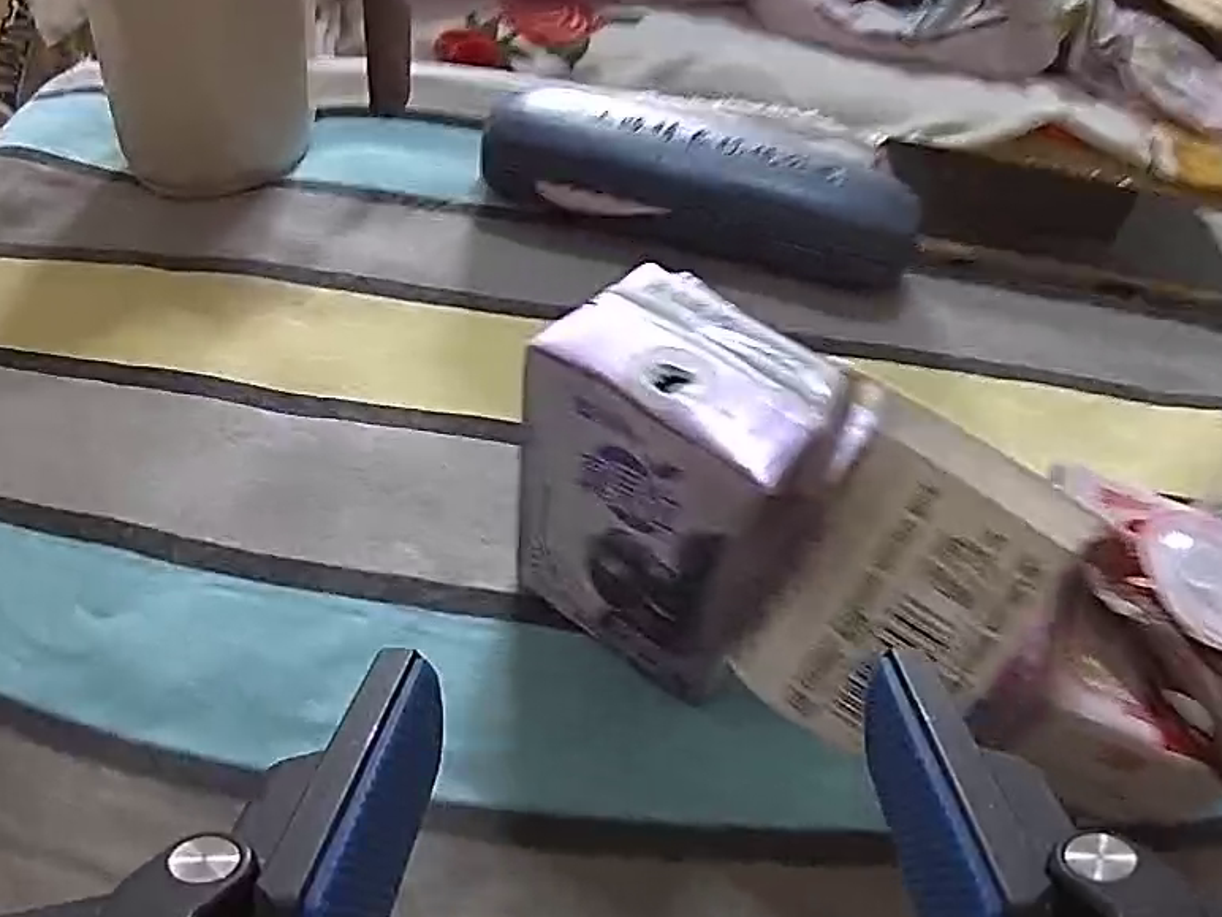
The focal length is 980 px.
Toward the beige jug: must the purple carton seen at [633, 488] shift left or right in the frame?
left
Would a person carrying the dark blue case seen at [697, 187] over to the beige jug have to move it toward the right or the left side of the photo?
left
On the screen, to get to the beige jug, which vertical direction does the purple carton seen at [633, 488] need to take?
up
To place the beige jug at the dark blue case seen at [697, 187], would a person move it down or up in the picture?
down
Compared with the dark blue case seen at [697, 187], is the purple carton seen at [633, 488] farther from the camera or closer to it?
closer
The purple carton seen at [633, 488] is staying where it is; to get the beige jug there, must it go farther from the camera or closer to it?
closer
